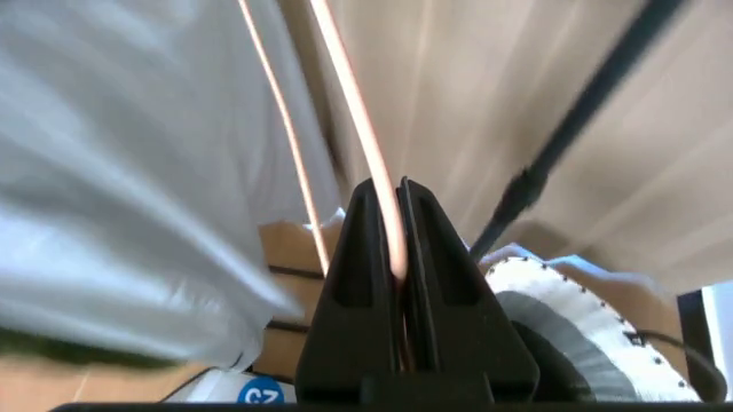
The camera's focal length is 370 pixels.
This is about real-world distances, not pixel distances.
What distance separates the spot at pixel (649, 391) from the spot at pixel (347, 167)?
Answer:
about 69.3 centimetres
Tell me the distance from the viewpoint to the spot at pixel (270, 22).
Answer:
about 44.7 centimetres
Can you measure the spot at pixel (270, 22) to the spot at pixel (285, 23)?
Answer:
about 1.9 centimetres
Find which of the spot at pixel (285, 23) and the spot at pixel (649, 391) lies farther from the camera.
Answer:
the spot at pixel (649, 391)
